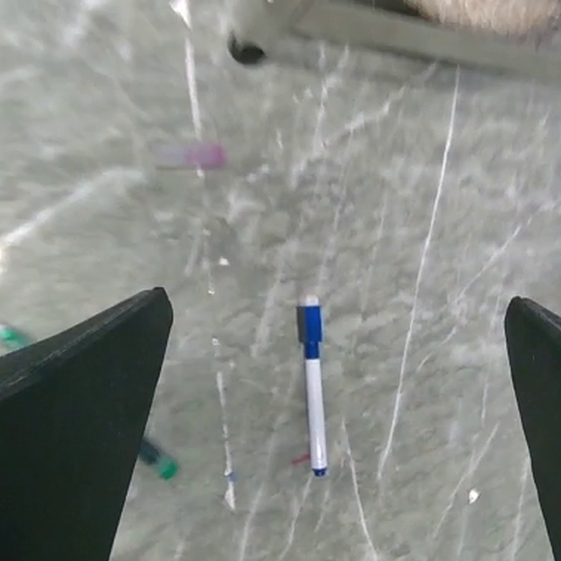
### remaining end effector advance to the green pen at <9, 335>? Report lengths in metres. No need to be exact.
0.06 m

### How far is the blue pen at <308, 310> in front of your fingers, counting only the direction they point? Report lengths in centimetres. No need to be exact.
11 cm

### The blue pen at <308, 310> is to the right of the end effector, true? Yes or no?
no

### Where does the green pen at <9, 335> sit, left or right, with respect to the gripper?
left

